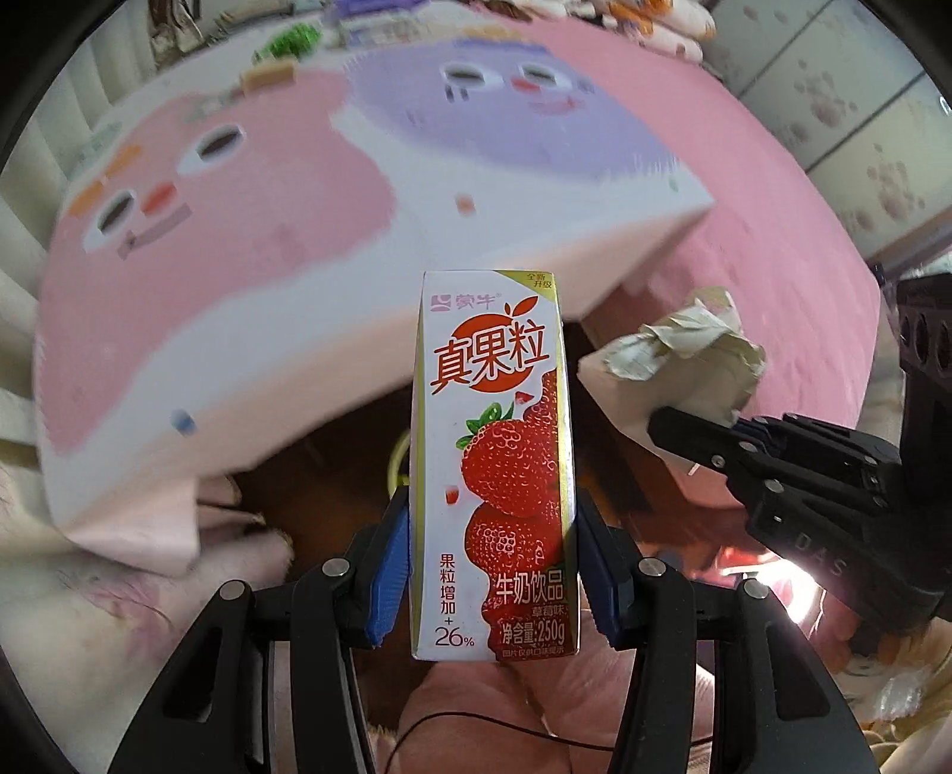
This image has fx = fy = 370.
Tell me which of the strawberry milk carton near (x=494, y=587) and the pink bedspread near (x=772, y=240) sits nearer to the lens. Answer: the strawberry milk carton
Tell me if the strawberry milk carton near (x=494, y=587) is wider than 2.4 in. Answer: no
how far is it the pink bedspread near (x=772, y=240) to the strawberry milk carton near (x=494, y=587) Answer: 35.1 in
